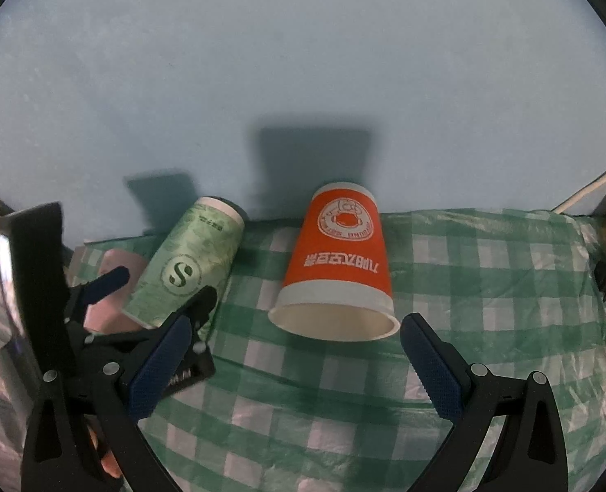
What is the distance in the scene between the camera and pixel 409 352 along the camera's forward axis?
0.318 ft

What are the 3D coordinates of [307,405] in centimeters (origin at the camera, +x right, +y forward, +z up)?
(0.4, 17.6, -13.0)

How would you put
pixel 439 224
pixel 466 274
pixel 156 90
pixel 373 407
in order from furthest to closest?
pixel 439 224, pixel 466 274, pixel 373 407, pixel 156 90

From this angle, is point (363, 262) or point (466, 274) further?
point (466, 274)

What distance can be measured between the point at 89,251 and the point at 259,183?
1.251ft

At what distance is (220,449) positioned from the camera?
0.550 ft

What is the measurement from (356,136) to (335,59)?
0.195ft

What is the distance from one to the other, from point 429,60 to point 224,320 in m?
0.261

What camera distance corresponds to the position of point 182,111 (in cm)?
14.3

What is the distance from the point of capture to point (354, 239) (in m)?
0.159

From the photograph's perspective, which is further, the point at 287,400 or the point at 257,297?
the point at 257,297

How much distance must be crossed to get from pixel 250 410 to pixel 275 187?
0.200 meters

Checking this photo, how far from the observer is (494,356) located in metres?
0.152

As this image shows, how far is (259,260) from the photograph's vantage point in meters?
0.248

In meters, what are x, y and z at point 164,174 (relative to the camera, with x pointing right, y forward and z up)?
(-0.131, 0.207, 0.068)

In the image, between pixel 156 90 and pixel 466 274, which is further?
pixel 466 274

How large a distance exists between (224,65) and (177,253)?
0.145 meters

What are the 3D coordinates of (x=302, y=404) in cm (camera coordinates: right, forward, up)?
(0.1, 17.8, -12.9)

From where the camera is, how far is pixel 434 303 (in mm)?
190

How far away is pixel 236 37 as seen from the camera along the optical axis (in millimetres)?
98

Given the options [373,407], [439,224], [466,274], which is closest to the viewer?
[373,407]

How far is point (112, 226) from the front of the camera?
309 mm

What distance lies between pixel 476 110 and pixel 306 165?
0.136 metres
